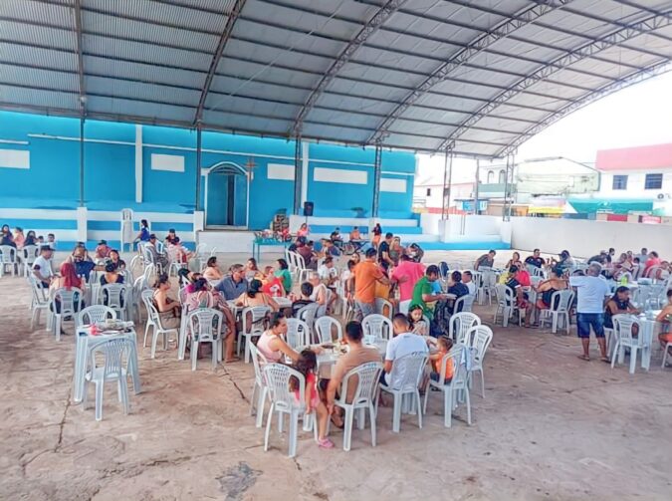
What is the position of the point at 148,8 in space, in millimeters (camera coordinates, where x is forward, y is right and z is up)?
(12352, -4514, 5834)

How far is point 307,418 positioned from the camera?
429 cm

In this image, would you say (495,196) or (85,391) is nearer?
(85,391)

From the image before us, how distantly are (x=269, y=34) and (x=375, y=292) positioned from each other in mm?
9715

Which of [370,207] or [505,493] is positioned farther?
[370,207]

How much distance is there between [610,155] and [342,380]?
101 feet

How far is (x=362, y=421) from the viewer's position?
170 inches

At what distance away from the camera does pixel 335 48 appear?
14766 mm

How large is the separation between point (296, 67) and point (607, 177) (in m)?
22.3

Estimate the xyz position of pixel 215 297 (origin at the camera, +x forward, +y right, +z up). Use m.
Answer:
(6.03, -1.42, -0.55)

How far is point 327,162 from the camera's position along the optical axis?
69.4 ft

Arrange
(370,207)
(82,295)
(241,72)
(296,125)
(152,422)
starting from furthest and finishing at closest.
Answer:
(370,207)
(296,125)
(241,72)
(82,295)
(152,422)

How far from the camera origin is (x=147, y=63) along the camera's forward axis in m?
14.3

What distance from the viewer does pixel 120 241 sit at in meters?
16.7

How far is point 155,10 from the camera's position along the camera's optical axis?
12.4 m

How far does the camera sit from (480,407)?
4.92 m

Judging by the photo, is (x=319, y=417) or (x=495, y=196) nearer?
(x=319, y=417)

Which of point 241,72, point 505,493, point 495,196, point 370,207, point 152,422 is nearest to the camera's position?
point 505,493

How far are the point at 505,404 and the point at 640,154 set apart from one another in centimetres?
2792

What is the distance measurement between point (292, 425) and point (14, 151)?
650 inches

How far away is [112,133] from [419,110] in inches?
426

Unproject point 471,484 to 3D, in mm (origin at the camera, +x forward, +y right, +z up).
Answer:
(3537, 935, -1616)

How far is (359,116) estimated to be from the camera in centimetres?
1881
